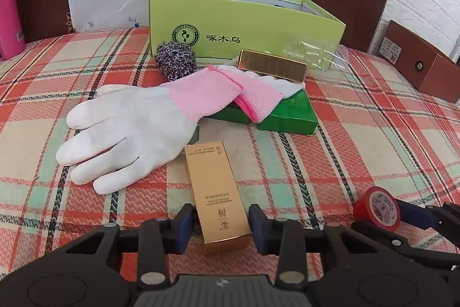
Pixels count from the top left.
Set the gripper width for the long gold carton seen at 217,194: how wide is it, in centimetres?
That'd be about 2.8 cm.
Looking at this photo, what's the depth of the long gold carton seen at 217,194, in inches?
That's 5.8 in.
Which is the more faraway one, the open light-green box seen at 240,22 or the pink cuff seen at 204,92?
The open light-green box is the more distant one.
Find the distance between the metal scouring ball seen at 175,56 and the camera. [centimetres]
Roughly 24.0 cm.
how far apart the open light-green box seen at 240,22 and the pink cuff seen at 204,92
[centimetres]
Close to 14.0 cm.
